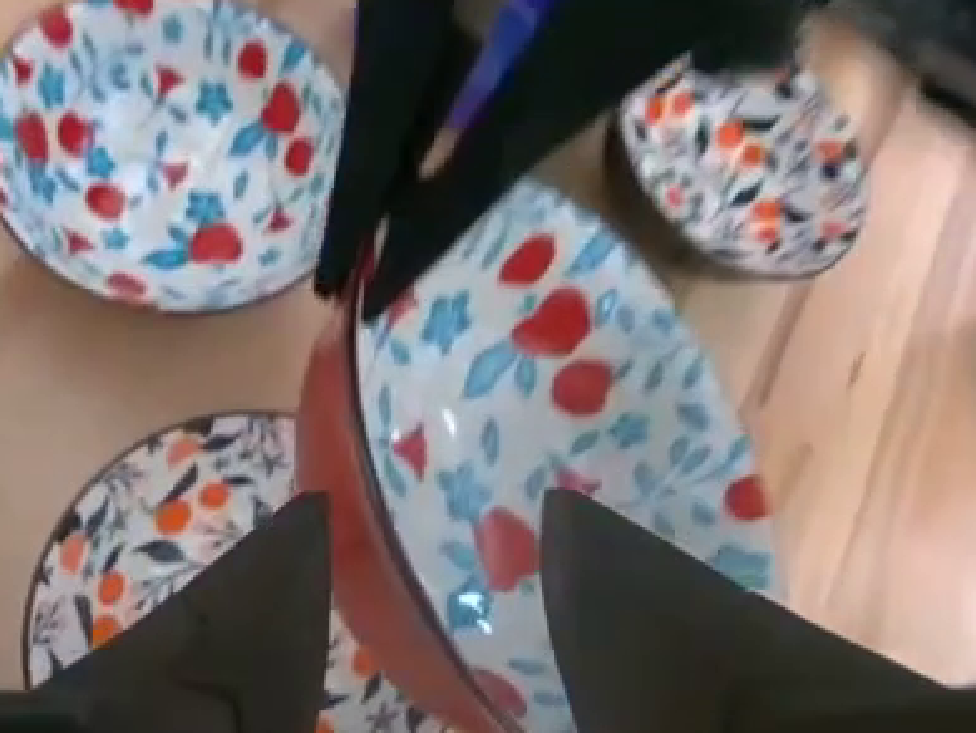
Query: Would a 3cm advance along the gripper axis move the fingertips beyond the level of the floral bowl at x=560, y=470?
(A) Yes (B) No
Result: B
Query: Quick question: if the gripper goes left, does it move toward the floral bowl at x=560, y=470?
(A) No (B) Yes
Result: A
